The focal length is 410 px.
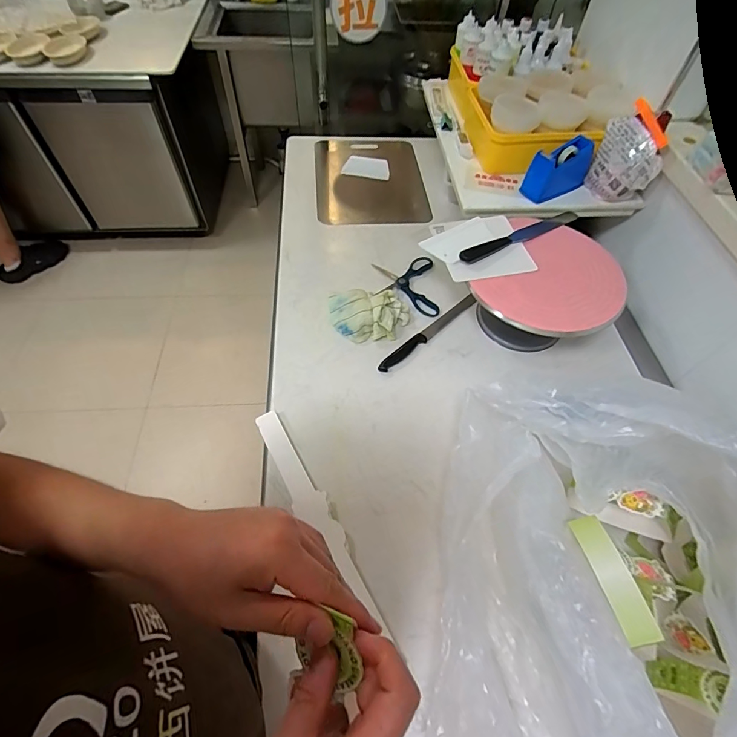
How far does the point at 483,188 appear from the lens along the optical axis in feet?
2.84

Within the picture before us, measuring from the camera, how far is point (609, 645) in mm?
429

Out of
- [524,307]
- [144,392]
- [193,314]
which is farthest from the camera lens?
[193,314]

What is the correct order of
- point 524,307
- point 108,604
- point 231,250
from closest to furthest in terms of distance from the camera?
point 108,604, point 524,307, point 231,250

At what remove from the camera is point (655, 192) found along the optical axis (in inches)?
32.69

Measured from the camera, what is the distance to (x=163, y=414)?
66.30 inches

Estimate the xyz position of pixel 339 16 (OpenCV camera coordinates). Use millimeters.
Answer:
(-74, -894, 1029)

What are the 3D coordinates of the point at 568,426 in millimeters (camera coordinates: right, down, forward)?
(237, 69, 480)

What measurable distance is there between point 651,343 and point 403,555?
67.4cm

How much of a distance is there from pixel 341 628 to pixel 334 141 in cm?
132.0

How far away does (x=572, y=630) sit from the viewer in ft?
1.46

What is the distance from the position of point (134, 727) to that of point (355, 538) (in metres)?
0.39

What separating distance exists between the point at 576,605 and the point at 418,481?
10.46 inches

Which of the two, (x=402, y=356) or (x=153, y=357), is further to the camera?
(x=153, y=357)

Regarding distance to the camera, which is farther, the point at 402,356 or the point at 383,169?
the point at 383,169

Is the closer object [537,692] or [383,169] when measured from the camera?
[537,692]

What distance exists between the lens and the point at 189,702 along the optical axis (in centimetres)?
29.6

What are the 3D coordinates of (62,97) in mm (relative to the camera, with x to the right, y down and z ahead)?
(-1186, -1050, 1573)

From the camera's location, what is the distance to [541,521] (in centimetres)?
51.8

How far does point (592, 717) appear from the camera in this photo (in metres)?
0.41

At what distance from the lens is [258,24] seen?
2.20 m

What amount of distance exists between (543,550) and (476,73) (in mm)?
1073

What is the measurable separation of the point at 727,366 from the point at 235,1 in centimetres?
273.6
